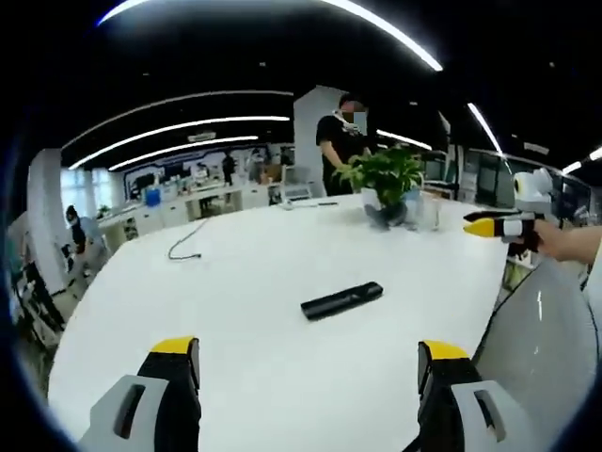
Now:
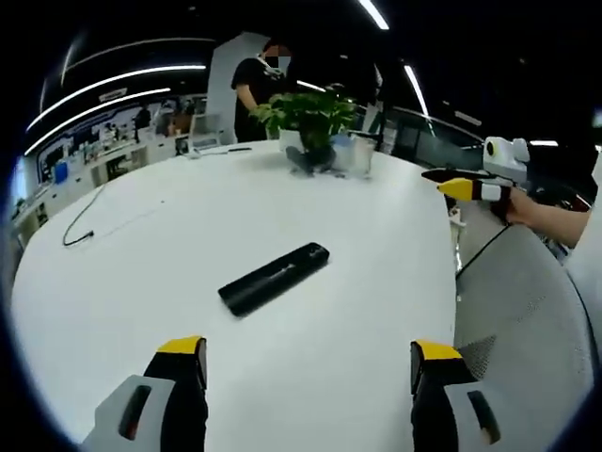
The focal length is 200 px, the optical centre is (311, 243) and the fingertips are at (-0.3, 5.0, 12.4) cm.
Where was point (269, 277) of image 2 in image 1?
[336, 301]
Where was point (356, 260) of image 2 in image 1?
[404, 296]
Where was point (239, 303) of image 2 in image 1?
[314, 314]
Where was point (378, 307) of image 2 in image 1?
[411, 329]
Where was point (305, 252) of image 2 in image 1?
[365, 288]
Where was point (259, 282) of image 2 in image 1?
[329, 303]
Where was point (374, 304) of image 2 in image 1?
[409, 327]
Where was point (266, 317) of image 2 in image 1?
[330, 325]
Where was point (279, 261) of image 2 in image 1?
[345, 292]
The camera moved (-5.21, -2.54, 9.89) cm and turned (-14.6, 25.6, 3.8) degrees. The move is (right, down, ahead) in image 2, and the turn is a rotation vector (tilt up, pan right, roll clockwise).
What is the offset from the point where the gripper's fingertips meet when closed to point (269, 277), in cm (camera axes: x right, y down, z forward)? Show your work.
Same point in image 1: (336, 301)
Lens distortion: small
Corrected for the turn = (336, 301) rotated by (14.6, -25.6, -3.8) degrees = (247, 250)
Disparity in y = 250 - 277 = -27 px
Pixels from centre = 250 - 243 = 7 px
Depth = (focal length * move down - pixels from centre * move ahead) / disparity = (200 * (-2.54) - 7 * 9.89) / (-27) = (-508 - 69.23) / (-27) = -577.23 / (-27) = 21.4 cm
Right of the camera = (x - centre x) * depth / focal length = (269 - 311) * 21.4 / 200 = -4.5 cm
Down from the camera = (y - centre y) * depth / focal length = (277 - 243) * 21.4 / 200 = 3.6 cm
From the fingertips = (right, down, depth) - fingertips = (-4.5, 3.6, 21.4) - (-0.3, 5.0, 12.4) = (-4.2, -1.4, 9.0) cm
Between the fingers? no
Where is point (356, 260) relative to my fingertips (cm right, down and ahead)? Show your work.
Same point in image 1: (404, 296)
Lens distortion: too large to triangulate
Depth by eye ≈ 28.5 cm
Right of the camera = (x - centre x) * depth / focal length = (356 - 311) * 28.5 / 200 = 6.4 cm
Down from the camera = (y - centre y) * depth / focal length = (260 - 243) * 28.5 / 200 = 2.4 cm
From the fingertips = (right, down, depth) - fingertips = (6.4, 2.4, 28.5) - (-0.3, 5.0, 12.4) = (6.7, -2.6, 16.1) cm
Between the fingers? no
